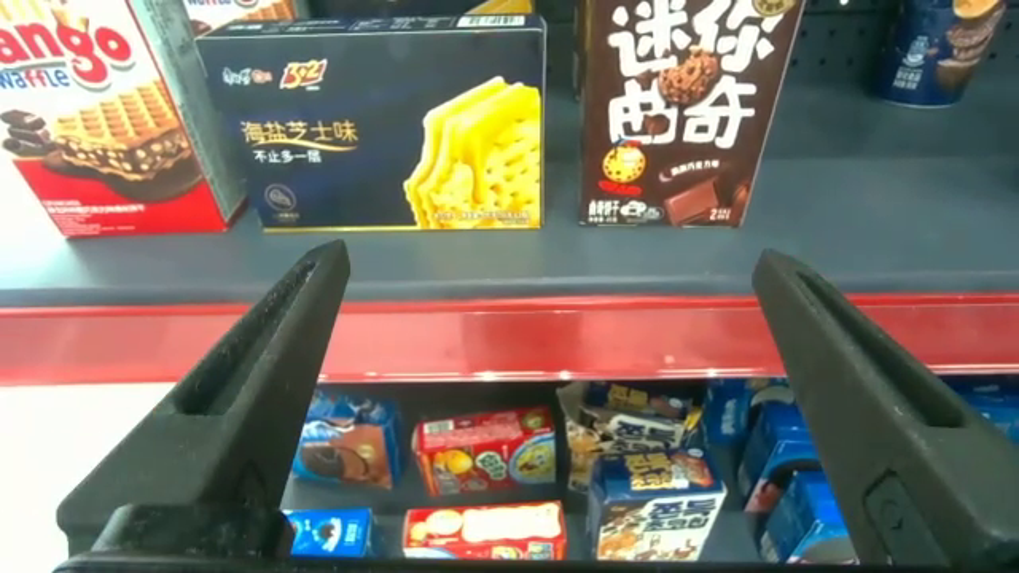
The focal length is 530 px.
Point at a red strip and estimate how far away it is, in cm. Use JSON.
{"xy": [526, 333], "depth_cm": 25.5}
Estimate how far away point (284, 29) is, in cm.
24.0
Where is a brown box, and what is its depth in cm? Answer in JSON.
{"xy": [687, 110], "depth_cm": 25.1}
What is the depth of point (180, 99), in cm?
25.9
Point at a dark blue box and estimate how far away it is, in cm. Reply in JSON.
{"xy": [374, 118], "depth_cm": 25.4}
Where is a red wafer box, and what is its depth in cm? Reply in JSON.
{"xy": [104, 110], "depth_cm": 25.5}
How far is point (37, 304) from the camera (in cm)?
26.1
